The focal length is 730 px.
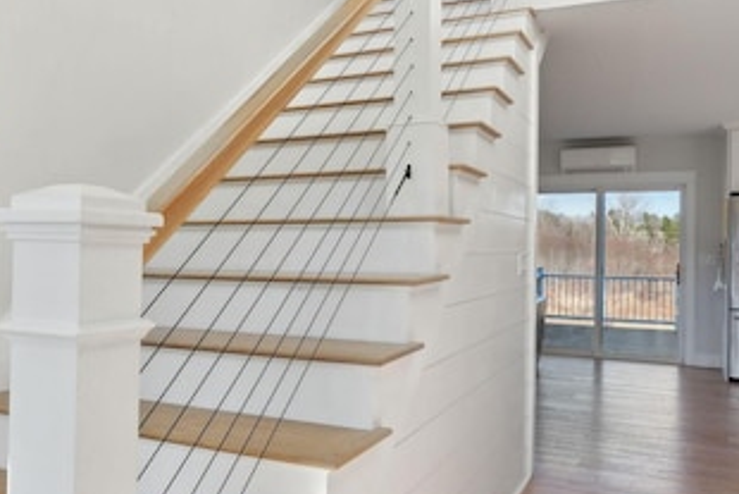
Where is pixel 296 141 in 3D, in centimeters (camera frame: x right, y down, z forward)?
(-31, -43, 302)

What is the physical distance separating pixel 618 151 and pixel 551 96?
222cm

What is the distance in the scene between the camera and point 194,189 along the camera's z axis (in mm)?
1186

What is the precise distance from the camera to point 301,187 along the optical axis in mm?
2801

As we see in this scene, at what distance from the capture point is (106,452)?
3.25 feet

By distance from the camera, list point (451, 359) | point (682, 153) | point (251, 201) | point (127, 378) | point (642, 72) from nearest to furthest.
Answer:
point (127, 378), point (451, 359), point (251, 201), point (642, 72), point (682, 153)

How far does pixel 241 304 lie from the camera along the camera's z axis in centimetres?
232

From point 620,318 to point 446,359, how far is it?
235 inches

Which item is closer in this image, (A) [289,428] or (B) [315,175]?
(A) [289,428]

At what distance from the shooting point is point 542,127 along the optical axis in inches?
285

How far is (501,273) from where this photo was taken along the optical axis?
311cm

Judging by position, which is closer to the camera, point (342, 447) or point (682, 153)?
point (342, 447)

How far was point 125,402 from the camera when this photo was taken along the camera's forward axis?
1022mm

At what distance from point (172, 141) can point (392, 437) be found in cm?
176

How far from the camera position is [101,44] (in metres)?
2.66

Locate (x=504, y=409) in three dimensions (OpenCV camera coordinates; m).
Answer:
(0.58, 0.70, 3.25)

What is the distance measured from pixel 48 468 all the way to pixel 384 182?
173 centimetres

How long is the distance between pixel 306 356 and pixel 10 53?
4.54ft

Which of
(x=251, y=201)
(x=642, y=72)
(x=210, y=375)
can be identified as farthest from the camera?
(x=642, y=72)

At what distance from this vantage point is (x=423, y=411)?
2.16m

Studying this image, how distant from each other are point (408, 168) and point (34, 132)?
1.24 m

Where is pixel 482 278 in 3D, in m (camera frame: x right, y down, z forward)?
(0.42, 0.12, 2.83)

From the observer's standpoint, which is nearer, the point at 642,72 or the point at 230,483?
the point at 230,483
